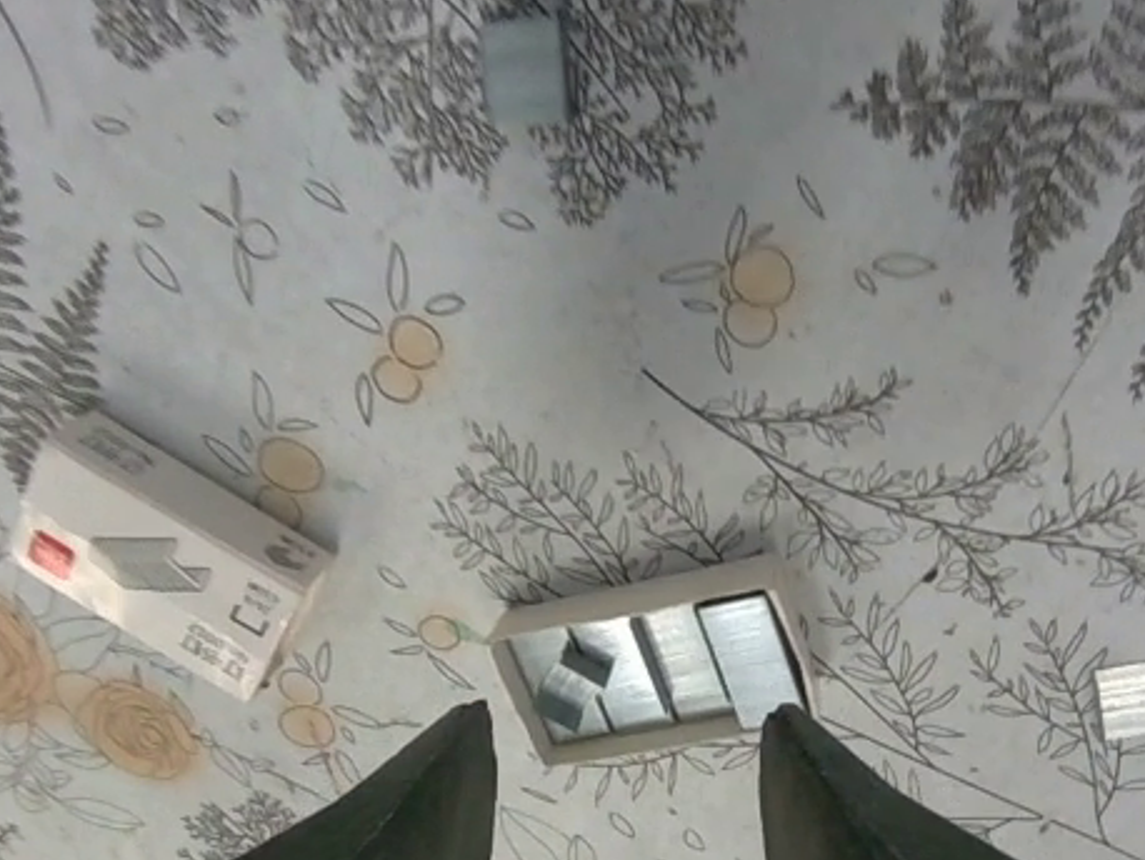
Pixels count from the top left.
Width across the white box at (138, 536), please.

About 3.3cm.

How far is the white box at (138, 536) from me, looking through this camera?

About 19.9cm.

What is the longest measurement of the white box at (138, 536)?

About 5.4cm.

